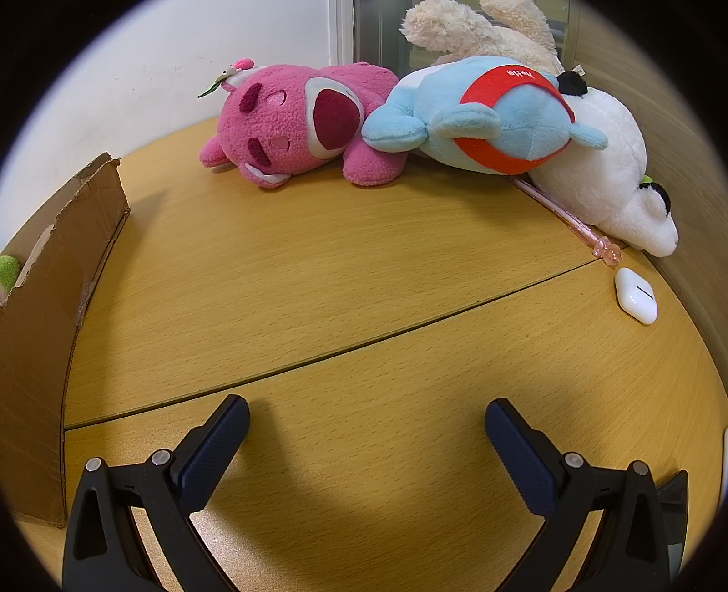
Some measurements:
Which is the more faraway one, the pink pen @ (568, 218) or the surface at (520, 411)? Answer: The pink pen @ (568, 218)
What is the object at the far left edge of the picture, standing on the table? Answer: A brown cardboard box
Which sits in front relative to the camera, the surface at (370, 472) or the pink bear plush @ (296, 122)? Answer: The surface at (370, 472)
How much greater is the camera distance to the surface at (314, 195) than to the surface at (555, 387) (metres)? Answer: 0.100 meters
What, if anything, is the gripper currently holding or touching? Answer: Nothing; the gripper is open and empty
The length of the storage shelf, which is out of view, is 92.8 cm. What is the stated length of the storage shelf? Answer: 92.8 cm
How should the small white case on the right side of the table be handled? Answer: Grip it gently by its sides and avoid dropping it
